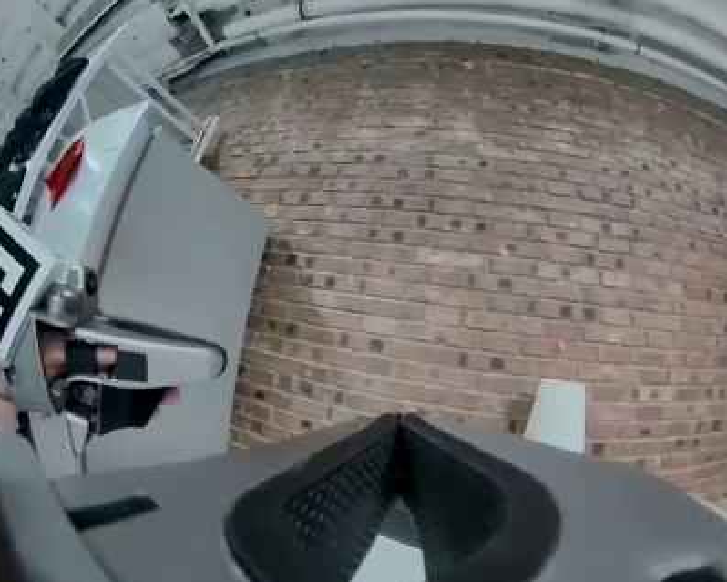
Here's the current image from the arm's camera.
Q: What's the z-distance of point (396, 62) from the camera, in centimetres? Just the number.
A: 101.4
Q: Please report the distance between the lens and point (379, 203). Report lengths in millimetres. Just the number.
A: 897
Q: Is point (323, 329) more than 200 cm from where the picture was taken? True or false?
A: false
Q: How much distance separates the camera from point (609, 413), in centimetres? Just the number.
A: 58.8
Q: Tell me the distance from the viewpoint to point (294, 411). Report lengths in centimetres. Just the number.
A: 84.6
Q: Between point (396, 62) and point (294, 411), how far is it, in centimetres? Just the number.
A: 146.3
